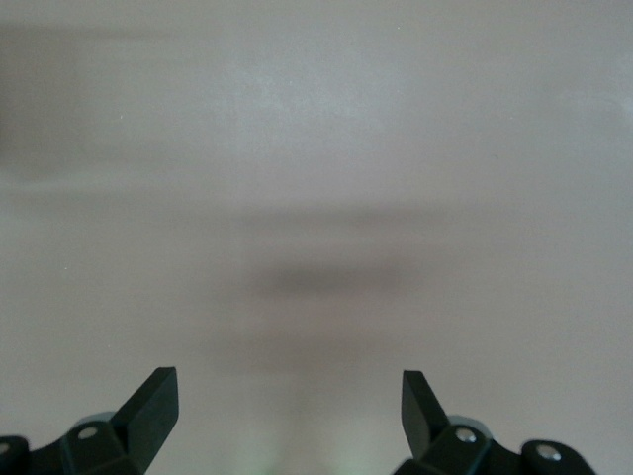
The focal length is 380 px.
**Question:** Find the depth of point column 239, row 237.
(a) 297 millimetres
(b) 568 millimetres
**Answer:** b

**Question:** Could you estimate how far point column 402, row 179 is from the camera?
(a) 551 millimetres
(b) 4213 millimetres
(c) 2139 millimetres
(d) 1086 millimetres
**Answer:** a

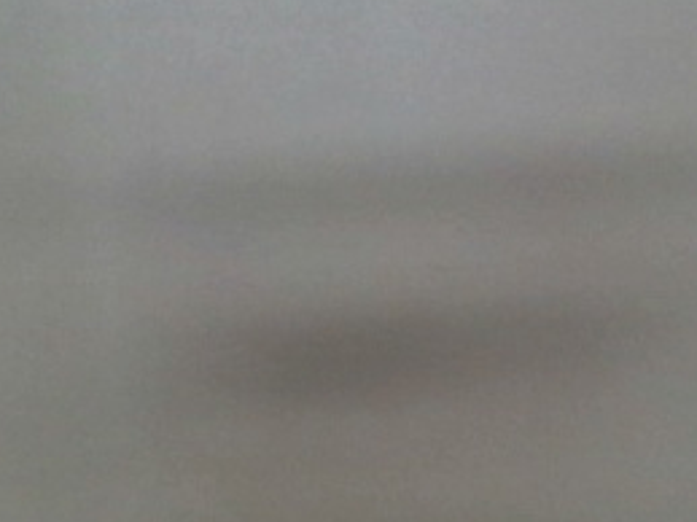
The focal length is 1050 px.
**Question:** Find the depth of point column 125, row 65.
(a) 1155 millimetres
(b) 784 millimetres
(c) 532 millimetres
(d) 1702 millimetres
**Answer:** c

**Question:** Could you estimate how far point column 407, row 44 is from the camera?
(a) 862 millimetres
(b) 528 millimetres
**Answer:** b

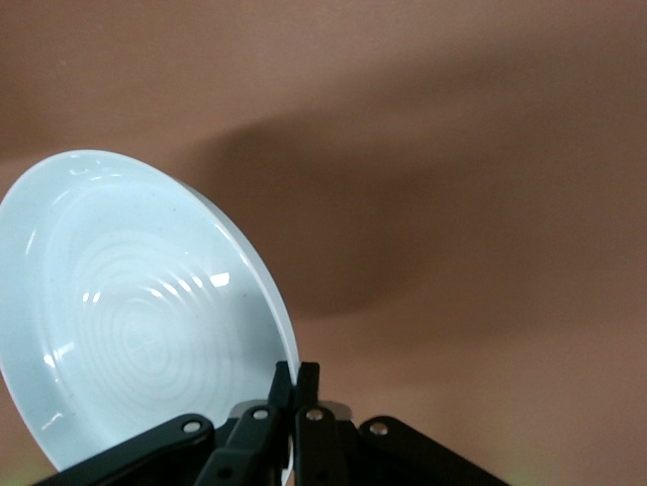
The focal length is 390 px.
**Question:** Find the depth of point column 255, row 172.
(a) 334 millimetres
(b) 486 millimetres
(c) 706 millimetres
**Answer:** a

**Question:** Could you estimate how far point column 110, row 241 is from the camera?
(a) 173 millimetres
(b) 669 millimetres
(c) 340 millimetres
**Answer:** a

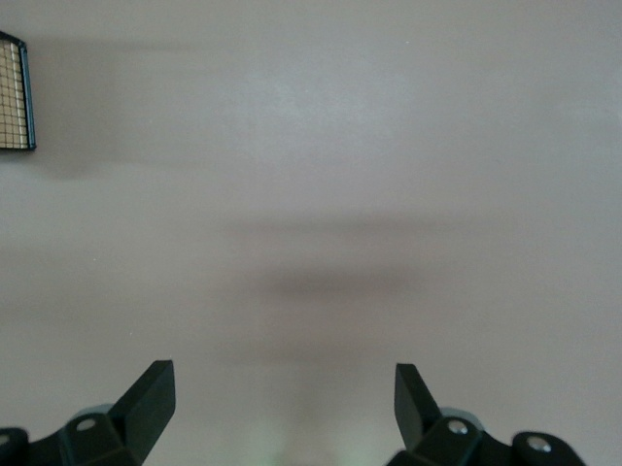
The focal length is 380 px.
**Question:** Find the depth of point column 543, row 90.
(a) 95 millimetres
(b) 170 millimetres
(c) 547 millimetres
(d) 305 millimetres
**Answer:** c

**Question:** Could you estimate how far point column 547, row 235 is from the camera?
(a) 127 millimetres
(b) 273 millimetres
(c) 589 millimetres
**Answer:** c

